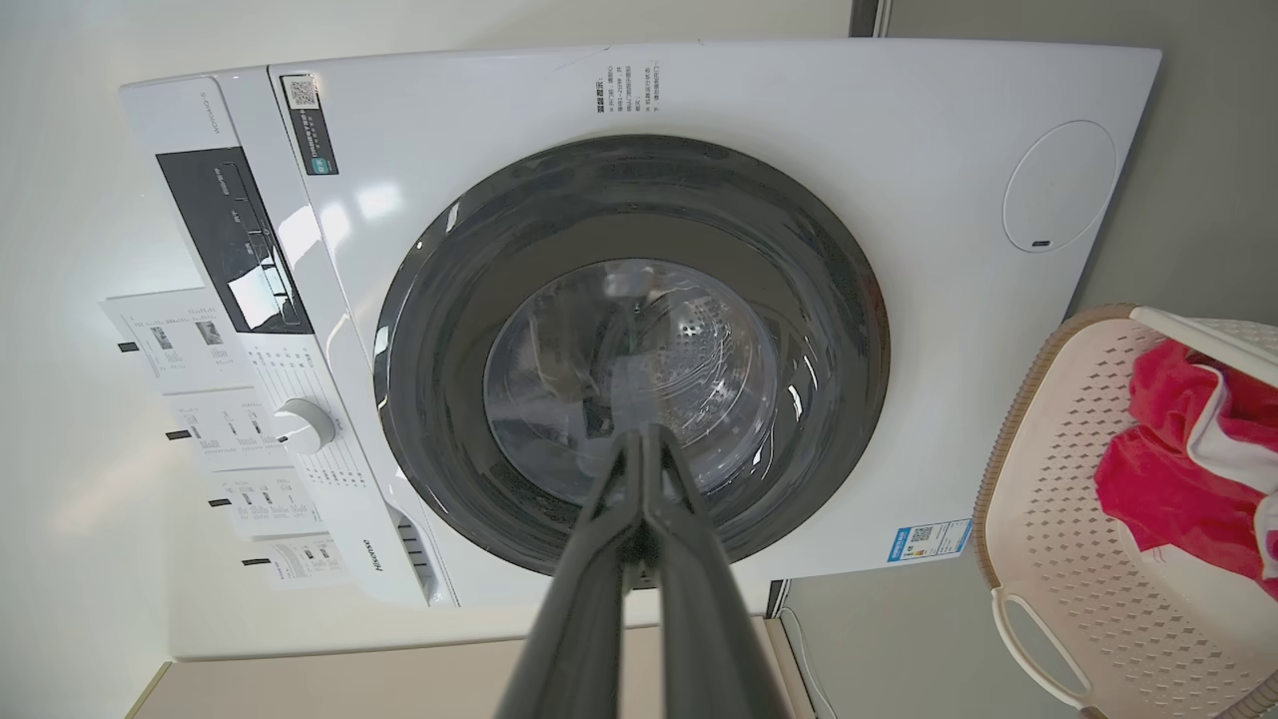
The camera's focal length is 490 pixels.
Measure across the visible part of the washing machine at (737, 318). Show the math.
True size ≈ 76.1 cm
Opposite edges: (238, 337), (1067, 306)
Apparent size = sqrt((1067 - 238)^2 + (337 - 306)^2) = 830 px
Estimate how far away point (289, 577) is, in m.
1.172
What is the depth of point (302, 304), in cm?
41.4
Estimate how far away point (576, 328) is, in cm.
46.4
